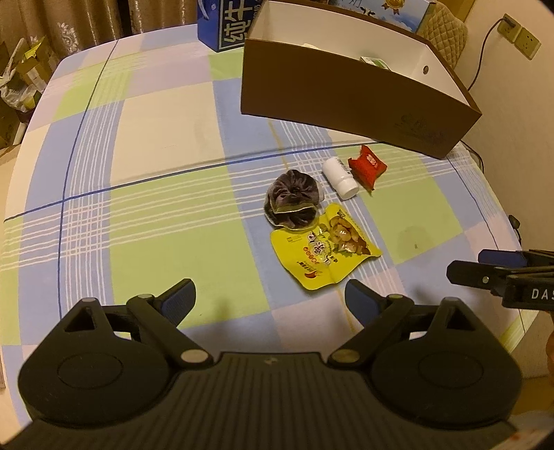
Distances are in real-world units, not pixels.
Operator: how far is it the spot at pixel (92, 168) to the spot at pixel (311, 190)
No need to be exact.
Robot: 277 millimetres.
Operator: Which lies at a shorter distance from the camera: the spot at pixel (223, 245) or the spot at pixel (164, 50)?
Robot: The spot at pixel (223, 245).
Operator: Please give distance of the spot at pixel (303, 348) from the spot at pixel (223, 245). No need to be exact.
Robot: 128 millimetres.
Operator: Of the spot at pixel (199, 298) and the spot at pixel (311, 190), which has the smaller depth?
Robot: The spot at pixel (199, 298).
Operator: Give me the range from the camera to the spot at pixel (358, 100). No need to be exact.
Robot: 294 millimetres.
